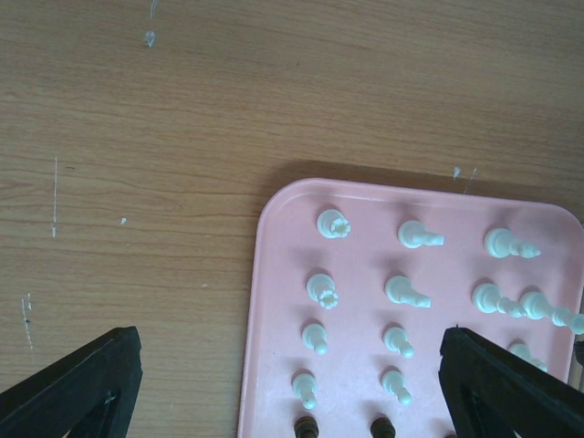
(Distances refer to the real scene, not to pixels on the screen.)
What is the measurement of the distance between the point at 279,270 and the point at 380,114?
117 millimetres

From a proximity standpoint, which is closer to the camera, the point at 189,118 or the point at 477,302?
the point at 189,118

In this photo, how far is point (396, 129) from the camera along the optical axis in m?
0.227

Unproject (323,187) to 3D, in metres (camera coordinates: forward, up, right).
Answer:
(0.217, 0.020, 0.021)

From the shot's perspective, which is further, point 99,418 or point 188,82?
point 188,82

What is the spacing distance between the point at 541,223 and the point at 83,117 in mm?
300

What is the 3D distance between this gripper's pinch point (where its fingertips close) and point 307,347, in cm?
14.3

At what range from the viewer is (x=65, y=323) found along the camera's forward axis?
215 millimetres

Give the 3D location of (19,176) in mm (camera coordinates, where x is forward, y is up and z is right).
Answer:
(204, 26, -156)

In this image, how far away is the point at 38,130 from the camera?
0.203 meters

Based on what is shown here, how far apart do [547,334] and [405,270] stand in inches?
4.61

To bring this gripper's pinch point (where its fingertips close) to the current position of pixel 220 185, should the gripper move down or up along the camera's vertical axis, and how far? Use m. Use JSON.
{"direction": "up", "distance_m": 0.056}

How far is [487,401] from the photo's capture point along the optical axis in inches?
2.91

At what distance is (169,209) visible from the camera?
21.6cm

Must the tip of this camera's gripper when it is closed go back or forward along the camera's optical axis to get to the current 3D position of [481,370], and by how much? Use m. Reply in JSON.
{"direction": "back", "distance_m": 0.019}

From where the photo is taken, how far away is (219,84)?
0.212m

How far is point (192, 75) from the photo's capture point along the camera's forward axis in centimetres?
21.0

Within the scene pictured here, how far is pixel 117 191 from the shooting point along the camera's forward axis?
0.211 m

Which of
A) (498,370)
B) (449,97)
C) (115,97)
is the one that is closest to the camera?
(498,370)

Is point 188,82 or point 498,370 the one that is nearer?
point 498,370

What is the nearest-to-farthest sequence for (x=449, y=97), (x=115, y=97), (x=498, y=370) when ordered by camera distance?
(x=498, y=370) → (x=115, y=97) → (x=449, y=97)

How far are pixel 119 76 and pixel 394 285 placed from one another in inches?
8.24

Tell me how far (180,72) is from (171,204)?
0.078 m

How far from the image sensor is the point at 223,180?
0.218 metres

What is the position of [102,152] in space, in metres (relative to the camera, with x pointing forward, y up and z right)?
(0.208, 0.040, -0.109)

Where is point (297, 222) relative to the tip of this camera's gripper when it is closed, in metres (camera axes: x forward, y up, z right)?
(0.127, 0.034, 0.005)

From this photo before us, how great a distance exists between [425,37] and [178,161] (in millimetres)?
172
